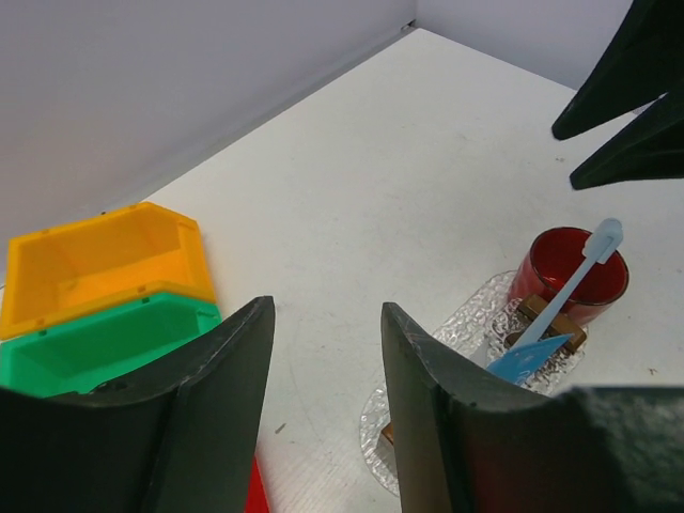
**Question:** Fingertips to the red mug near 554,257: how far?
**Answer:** around 369 mm

